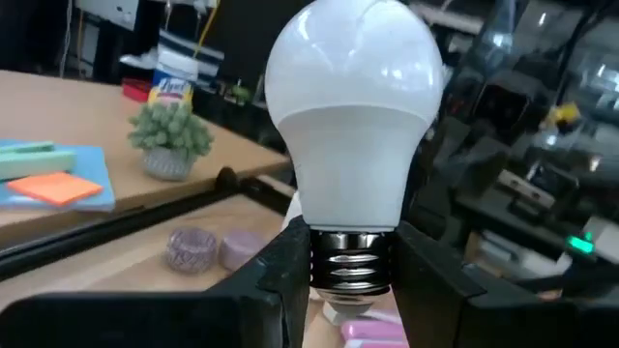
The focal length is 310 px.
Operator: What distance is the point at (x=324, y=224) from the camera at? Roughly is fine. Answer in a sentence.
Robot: Along the camera's viewing axis, the point at (x=324, y=224) is 99 millimeters out.
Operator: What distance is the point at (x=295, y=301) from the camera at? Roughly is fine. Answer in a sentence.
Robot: Along the camera's viewing axis, the point at (x=295, y=301) is 71 millimeters out.
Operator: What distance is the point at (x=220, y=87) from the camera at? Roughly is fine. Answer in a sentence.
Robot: Along the camera's viewing axis, the point at (x=220, y=87) is 2295 millimeters out.
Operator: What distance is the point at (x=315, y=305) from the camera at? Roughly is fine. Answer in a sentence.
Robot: Along the camera's viewing axis, the point at (x=315, y=305) is 433 millimeters out.
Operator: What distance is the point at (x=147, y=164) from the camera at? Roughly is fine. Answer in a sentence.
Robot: Along the camera's viewing axis, the point at (x=147, y=164) is 587 millimeters out.
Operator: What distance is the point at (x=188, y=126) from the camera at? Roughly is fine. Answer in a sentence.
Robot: Along the camera's viewing axis, the point at (x=188, y=126) is 582 millimeters out.
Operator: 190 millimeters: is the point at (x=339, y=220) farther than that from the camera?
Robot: no
